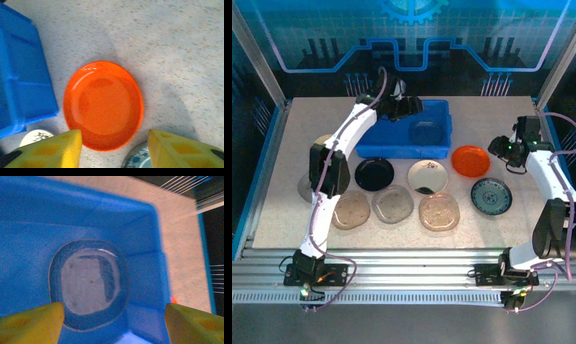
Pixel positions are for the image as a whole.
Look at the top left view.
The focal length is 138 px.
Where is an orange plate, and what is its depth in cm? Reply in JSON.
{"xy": [103, 105], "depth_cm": 24.2}
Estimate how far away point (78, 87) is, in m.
0.26
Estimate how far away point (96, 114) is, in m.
0.25
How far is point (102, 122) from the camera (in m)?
0.24
